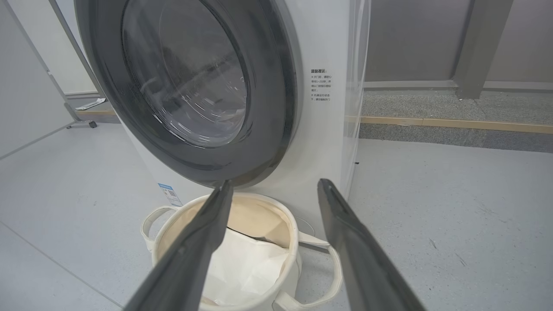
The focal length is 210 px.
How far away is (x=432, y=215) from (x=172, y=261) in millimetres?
787

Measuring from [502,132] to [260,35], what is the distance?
1.046 meters

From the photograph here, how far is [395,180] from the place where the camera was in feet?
2.525

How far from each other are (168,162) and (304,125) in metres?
0.372

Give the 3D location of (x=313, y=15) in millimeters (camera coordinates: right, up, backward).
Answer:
(52, 182, -273)

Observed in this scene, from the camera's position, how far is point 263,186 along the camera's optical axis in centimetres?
50.4

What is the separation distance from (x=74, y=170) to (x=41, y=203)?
0.267 m

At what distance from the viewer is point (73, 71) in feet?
6.183

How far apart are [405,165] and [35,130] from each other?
2.476 metres

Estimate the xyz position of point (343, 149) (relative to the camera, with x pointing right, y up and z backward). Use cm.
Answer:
(12.4, 1.0, -37.9)

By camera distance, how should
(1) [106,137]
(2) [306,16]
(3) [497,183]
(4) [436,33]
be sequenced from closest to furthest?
(2) [306,16] → (3) [497,183] → (4) [436,33] → (1) [106,137]

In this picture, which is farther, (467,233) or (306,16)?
(467,233)

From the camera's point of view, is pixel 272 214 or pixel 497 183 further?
pixel 497 183

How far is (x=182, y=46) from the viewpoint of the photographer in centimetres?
43.5

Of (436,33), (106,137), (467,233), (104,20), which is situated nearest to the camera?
(104,20)

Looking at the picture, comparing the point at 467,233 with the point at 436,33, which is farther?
the point at 436,33

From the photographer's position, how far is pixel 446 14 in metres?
0.870

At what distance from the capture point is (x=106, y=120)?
72.55 inches

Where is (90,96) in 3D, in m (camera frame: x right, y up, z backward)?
(-1.813, 0.587, -2.058)

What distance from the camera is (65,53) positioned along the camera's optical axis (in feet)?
5.828

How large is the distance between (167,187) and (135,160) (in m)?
0.676

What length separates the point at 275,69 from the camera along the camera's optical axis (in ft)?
0.964

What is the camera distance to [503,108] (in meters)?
0.845
